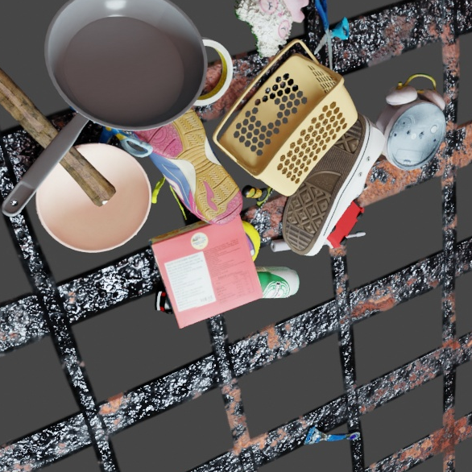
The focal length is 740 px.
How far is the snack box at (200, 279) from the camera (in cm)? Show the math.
Edge pixels: (162, 282), (252, 251)
Actual size across the line of sight ≈ 14.7 cm
Size in pixels = √((252 − 162)² + (282 − 251)²) = 95 px
Distance = focal length × actual size ÷ size in pixels = 740 × 14.7 ÷ 95 = 114.5 cm
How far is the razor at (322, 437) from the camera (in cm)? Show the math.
Edge pixels: (304, 438), (359, 433)
Actual size across the line of sight ≈ 11.5 cm
Size in pixels = √((359 − 304)² + (438 − 433)²) = 55 px
Distance = focal length × actual size ÷ size in pixels = 740 × 11.5 ÷ 55 = 154.7 cm
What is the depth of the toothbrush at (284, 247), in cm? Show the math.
Edge pixels: (268, 244), (365, 235)
Actual size across the line of sight ≈ 16.8 cm
Size in pixels = √((365 − 268)² + (244 − 235)²) = 97 px
Distance = focal length × actual size ÷ size in pixels = 740 × 16.8 ÷ 97 = 128.2 cm
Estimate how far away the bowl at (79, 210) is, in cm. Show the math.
Edge pixels: (34, 197), (150, 197)
Actual size across the line of sight ≈ 15.9 cm
Size in pixels = 150 − 34 = 116 px
Distance = focal length × actual size ÷ size in pixels = 740 × 15.9 ÷ 116 = 101.4 cm
